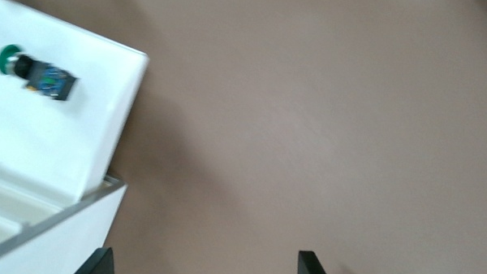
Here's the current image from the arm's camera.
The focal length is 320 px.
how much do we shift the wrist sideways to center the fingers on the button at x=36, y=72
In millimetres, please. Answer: left 207 millimetres
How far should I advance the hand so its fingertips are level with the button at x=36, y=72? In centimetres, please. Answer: 20.9 centimetres
